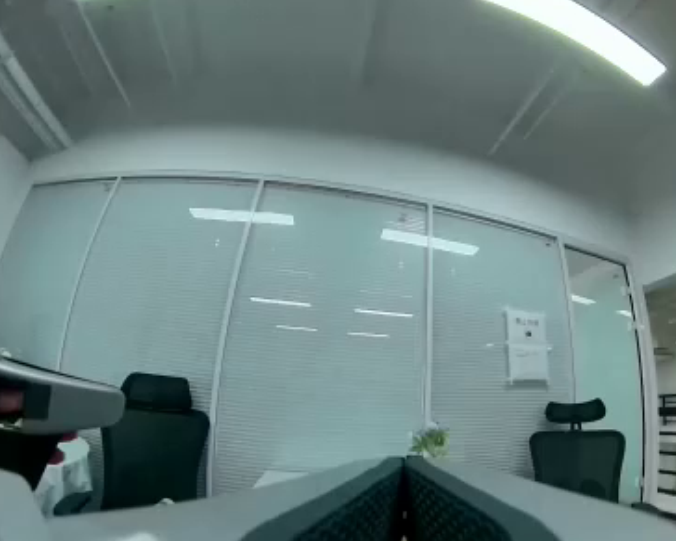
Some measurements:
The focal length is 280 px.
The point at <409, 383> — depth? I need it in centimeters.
Somewhere near 135.3 centimeters.
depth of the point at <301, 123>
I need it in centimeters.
208.4 centimeters from the camera.
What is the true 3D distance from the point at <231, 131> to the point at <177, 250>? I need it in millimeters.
Approximately 980 millimeters.
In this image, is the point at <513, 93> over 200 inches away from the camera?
no
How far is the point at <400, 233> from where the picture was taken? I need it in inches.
68.2 inches.
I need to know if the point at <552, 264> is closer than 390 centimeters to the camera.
yes
